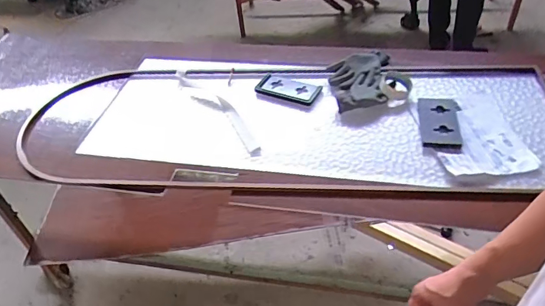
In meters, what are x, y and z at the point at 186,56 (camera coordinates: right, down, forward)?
(-0.277, -0.312, 1.425)

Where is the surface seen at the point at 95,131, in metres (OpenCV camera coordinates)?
(-0.486, -0.059, 1.207)

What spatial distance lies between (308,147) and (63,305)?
125.4cm

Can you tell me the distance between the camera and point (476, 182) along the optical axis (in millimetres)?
962

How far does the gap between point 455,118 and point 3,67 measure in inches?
56.41

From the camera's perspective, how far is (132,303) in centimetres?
169.4

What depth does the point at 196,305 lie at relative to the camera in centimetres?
170.8

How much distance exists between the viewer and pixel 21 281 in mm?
1830

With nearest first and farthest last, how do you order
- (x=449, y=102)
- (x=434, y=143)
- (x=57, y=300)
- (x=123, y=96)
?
(x=434, y=143) < (x=449, y=102) < (x=123, y=96) < (x=57, y=300)

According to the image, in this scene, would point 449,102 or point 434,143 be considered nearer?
point 434,143

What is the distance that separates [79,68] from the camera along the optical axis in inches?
58.47

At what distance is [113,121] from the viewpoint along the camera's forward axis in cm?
125.2

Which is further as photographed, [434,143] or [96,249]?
[96,249]

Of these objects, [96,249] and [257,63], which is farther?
[96,249]

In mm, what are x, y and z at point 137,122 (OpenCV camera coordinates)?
(-389, -87, 1267)

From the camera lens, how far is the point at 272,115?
119.5cm

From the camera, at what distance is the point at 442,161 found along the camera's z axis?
1015 mm

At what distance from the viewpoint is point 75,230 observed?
5.132ft

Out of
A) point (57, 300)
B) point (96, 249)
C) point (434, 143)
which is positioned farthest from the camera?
point (57, 300)

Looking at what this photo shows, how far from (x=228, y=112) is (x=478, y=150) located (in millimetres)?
649

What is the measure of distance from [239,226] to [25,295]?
97.0 centimetres

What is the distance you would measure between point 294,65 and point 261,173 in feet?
1.484

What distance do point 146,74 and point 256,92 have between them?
0.394 metres
